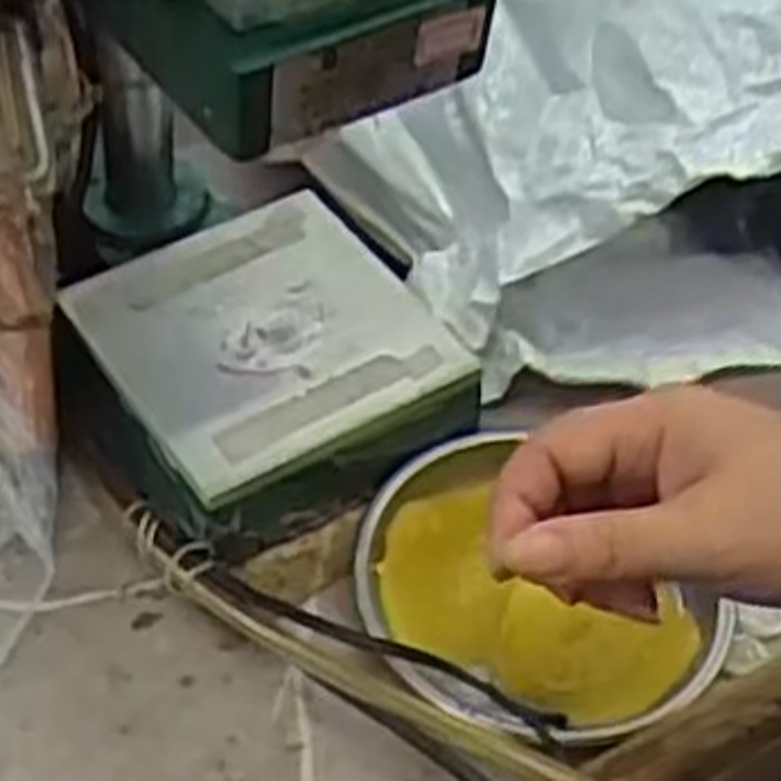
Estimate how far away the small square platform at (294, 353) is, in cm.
56.6
